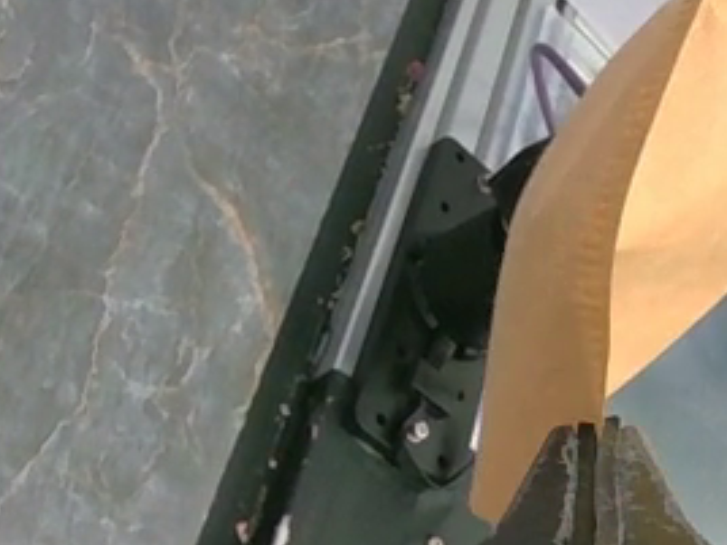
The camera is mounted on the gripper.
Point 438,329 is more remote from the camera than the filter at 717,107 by 44.1cm.
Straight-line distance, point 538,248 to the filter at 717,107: 3.1cm.
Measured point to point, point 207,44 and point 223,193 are 7.9cm apart.
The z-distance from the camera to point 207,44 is 58.4cm.
